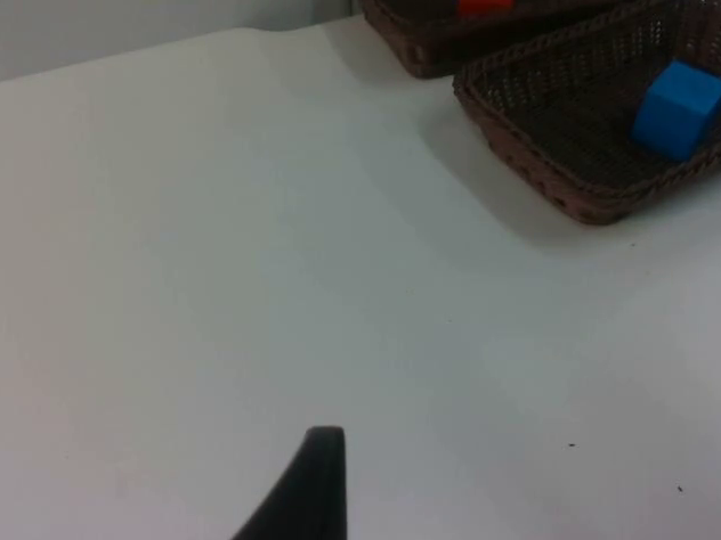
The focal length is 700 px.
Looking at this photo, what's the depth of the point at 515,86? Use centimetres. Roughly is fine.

60 centimetres

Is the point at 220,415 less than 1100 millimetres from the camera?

Yep

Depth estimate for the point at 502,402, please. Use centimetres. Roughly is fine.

44 centimetres

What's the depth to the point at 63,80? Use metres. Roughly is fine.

0.68 metres

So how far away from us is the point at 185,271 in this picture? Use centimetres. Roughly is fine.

52 centimetres

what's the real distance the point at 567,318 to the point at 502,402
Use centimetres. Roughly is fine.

9 centimetres

